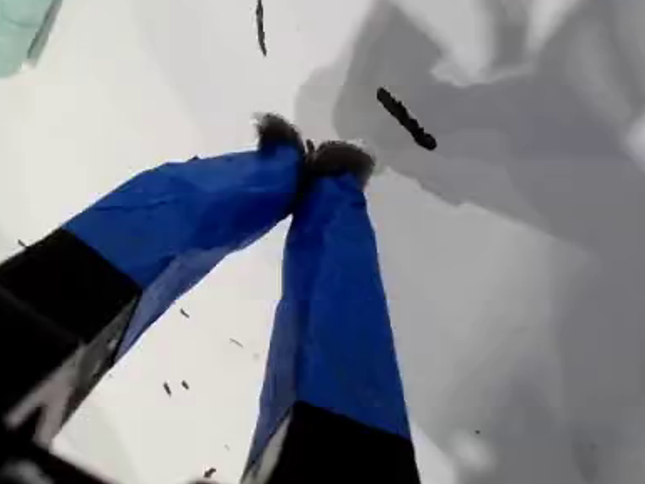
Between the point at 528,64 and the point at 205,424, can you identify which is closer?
the point at 528,64

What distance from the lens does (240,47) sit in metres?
0.18

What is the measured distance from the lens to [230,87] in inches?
7.27

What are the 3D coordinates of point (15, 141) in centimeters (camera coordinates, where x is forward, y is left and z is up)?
(25.8, 9.7, 3.2)

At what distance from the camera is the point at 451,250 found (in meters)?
0.16

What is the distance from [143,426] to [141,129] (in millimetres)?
99

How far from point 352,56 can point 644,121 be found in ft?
0.18

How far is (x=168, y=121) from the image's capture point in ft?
0.67

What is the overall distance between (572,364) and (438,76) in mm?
57

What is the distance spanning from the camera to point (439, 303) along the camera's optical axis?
0.17 metres

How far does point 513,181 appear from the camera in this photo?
0.15 m

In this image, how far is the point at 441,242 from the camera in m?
0.16

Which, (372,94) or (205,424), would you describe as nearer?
(372,94)

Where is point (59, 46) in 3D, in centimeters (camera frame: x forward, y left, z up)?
(22.6, 7.3, 5.4)

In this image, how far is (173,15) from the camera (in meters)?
0.19

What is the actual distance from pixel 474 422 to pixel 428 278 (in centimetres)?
3.1

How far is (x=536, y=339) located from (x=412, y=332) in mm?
28

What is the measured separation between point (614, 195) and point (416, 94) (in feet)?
0.13

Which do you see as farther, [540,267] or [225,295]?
[225,295]

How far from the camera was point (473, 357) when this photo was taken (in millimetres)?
164

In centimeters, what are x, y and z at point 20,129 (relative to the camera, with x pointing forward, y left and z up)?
(25.4, 9.4, 3.5)
